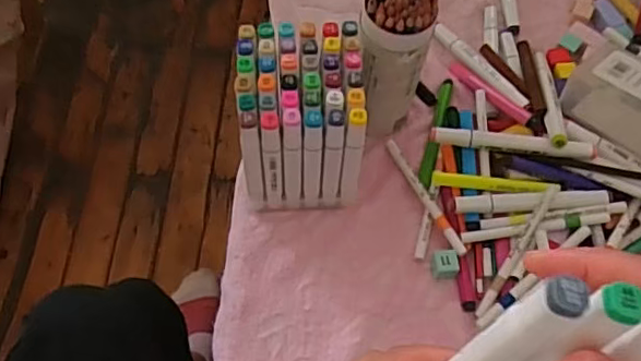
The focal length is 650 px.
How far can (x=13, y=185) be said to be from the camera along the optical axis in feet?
4.07

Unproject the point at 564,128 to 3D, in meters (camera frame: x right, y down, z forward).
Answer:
(0.237, -0.051, 0.631)

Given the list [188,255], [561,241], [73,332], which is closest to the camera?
[73,332]

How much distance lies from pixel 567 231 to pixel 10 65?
989 mm

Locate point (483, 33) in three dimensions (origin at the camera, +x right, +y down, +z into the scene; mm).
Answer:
(185, -168, 737)

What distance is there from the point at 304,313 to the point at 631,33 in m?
0.48

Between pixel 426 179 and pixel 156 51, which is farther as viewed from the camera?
pixel 156 51

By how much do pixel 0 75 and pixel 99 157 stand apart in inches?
9.07

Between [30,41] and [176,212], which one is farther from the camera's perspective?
[30,41]

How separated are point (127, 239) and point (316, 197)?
2.235 feet

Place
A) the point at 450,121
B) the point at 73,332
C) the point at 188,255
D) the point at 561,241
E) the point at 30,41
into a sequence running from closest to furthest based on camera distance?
the point at 73,332 < the point at 561,241 < the point at 450,121 < the point at 188,255 < the point at 30,41

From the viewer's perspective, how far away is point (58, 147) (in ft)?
4.19

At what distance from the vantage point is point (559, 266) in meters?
0.25

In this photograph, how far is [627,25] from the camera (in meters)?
0.74

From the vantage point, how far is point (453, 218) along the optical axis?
0.64 metres

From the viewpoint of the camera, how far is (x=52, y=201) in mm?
1228

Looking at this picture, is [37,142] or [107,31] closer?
[37,142]

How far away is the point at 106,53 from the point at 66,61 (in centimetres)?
8.4

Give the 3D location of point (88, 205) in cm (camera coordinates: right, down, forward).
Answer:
(-43.7, 4.7, 122.5)

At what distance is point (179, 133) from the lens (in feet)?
4.25

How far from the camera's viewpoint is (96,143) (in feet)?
4.21

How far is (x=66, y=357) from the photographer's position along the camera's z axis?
51.5 centimetres

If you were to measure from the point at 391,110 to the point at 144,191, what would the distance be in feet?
2.44
